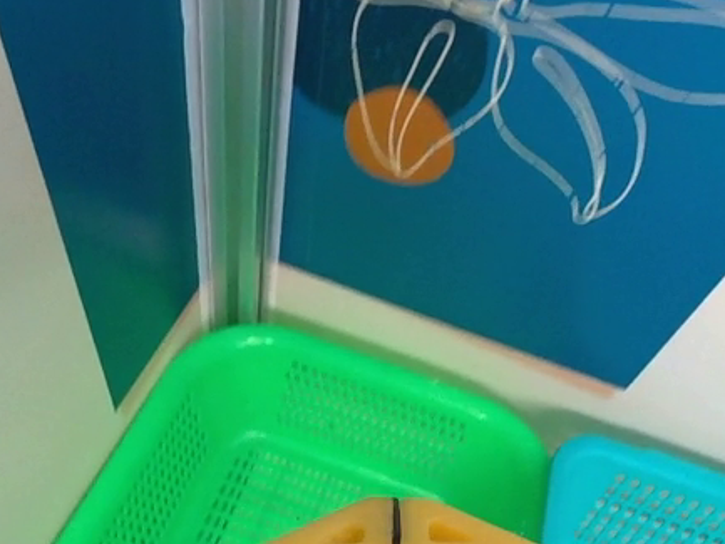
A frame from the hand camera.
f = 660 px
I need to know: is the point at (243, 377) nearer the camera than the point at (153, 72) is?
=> no
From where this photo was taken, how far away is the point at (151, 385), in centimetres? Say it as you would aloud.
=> forty-one centimetres
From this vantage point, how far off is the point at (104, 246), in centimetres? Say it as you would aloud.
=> thirty centimetres
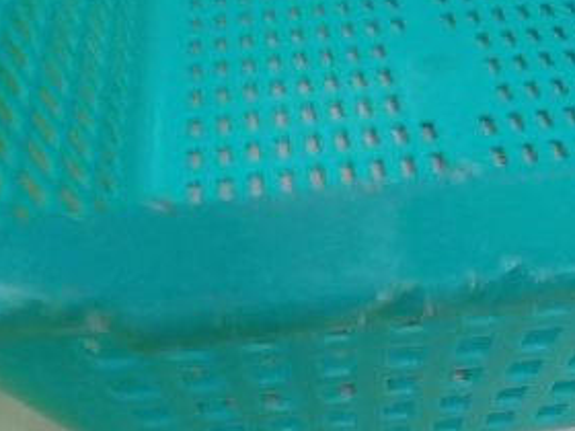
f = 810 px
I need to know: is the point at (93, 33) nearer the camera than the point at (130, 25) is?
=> yes
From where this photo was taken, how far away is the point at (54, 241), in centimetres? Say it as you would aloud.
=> eight centimetres
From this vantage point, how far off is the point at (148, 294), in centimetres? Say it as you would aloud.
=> eight centimetres
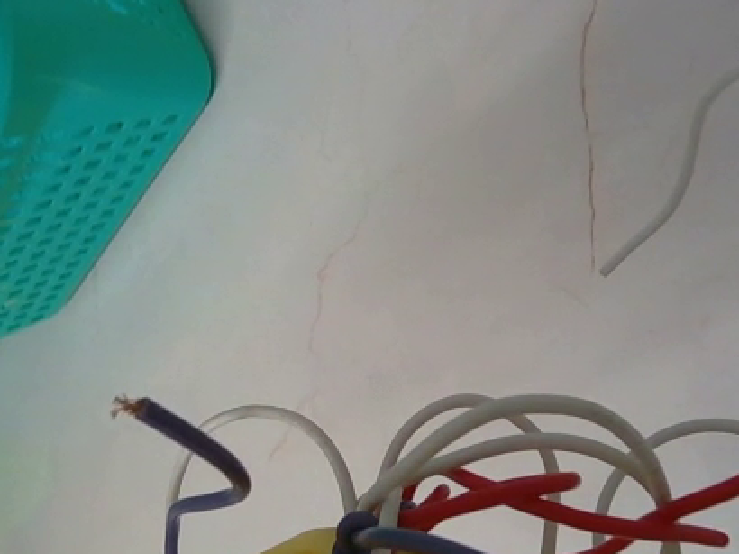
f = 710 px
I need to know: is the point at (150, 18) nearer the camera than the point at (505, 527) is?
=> no
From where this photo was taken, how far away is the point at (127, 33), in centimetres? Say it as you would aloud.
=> twenty-four centimetres
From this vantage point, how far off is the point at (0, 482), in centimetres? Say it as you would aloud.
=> forty-seven centimetres
